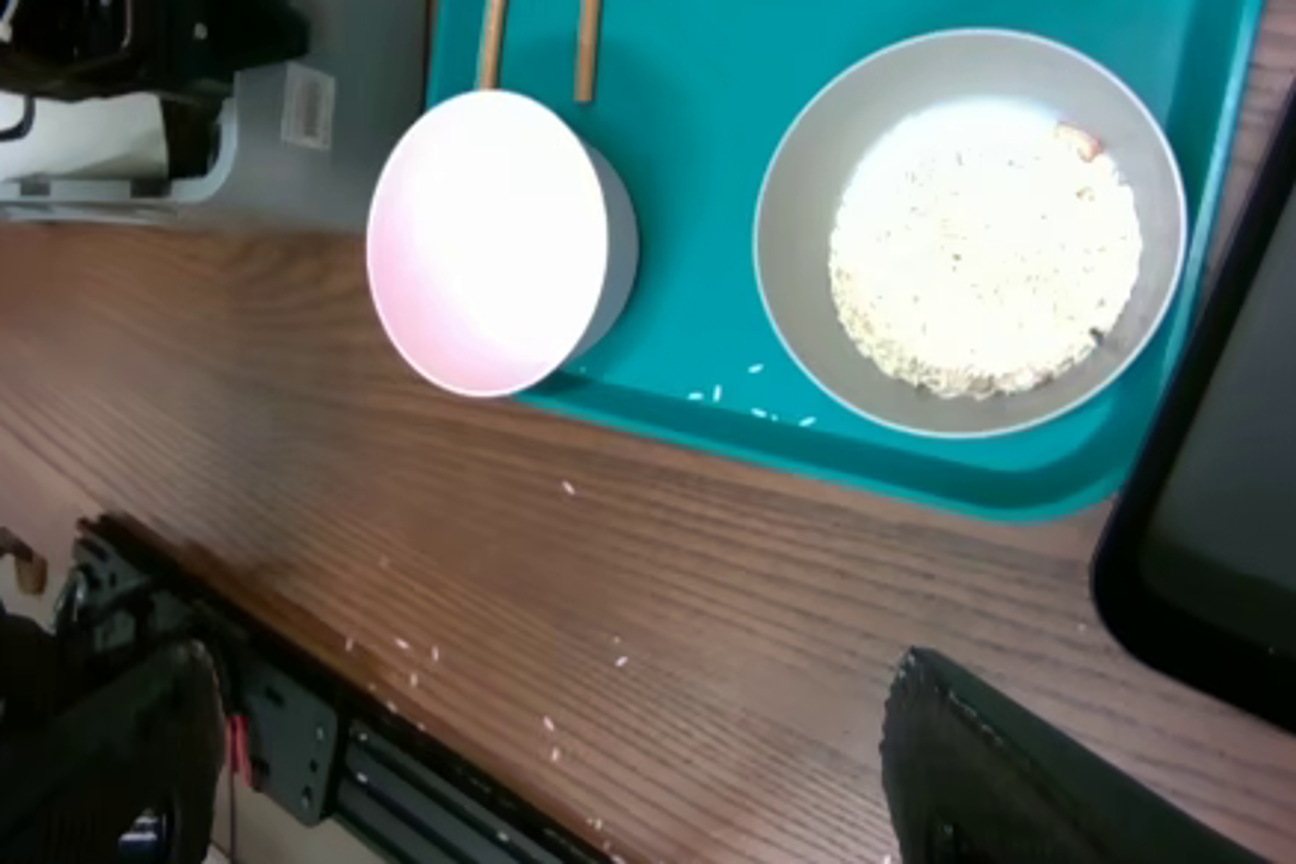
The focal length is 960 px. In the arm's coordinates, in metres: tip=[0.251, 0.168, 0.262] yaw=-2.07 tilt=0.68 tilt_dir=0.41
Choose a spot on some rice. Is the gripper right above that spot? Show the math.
Rice: pixel (986, 232)
Spot straight below the gripper: (963, 440)
Offset right in the image ~ 0.002 m
Offset up in the image ~ 0.065 m
Image right, in the arm's axes = (cos(yaw), sin(yaw)) = (cos(-2.07), sin(-2.07)) = (-0.479, -0.878)
Image up, in the arm's axes = (-sin(yaw), cos(yaw)) = (0.878, -0.479)
Move = offset right * image right + offset up * image up = 0.002 * (-0.479, -0.878) + 0.065 * (0.878, -0.479) = (0.056, -0.033) m
Goal = tip + move = (0.251, 0.168) + (0.056, -0.033) = (0.307, 0.135) m
Length of the move = sqrt(0.056**2 + (-0.033)**2) = 0.065 m
Lined up (within 0.02 m)? 0.065 >= 0.02, so no
